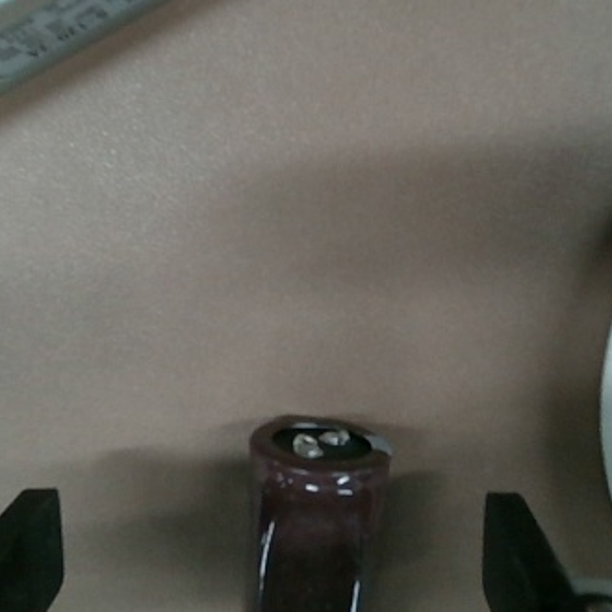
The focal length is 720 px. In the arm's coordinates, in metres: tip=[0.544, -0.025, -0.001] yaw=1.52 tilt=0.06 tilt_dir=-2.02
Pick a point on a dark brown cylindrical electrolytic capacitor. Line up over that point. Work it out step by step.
Dark brown cylindrical electrolytic capacitor: at (321, 470)
Where the gripper would land: (272, 531)
Offset right in the image ≈ 0.012 m
Offset up in the image ≈ 0.023 m
Image right, in the arm's axes = (cos(yaw), sin(yaw)) = (cos(1.52), sin(1.52)) = (0.051, 0.999)
Image up, in the arm's axes = (-sin(yaw), cos(yaw)) = (-0.999, 0.051)
Move = offset right × image right + offset up × image up = 0.012 × (0.051, 0.999) + 0.023 × (-0.999, 0.051) = (-0.022, 0.013) m
Target = tip + move = (0.544, -0.025) + (-0.022, 0.013) = (0.522, -0.012) m
Length of the move = √((-0.022)² + 0.013²) = 0.026 m
Lined up before the move (within 0.02 m)? 0.026 ≥ 0.02, so no
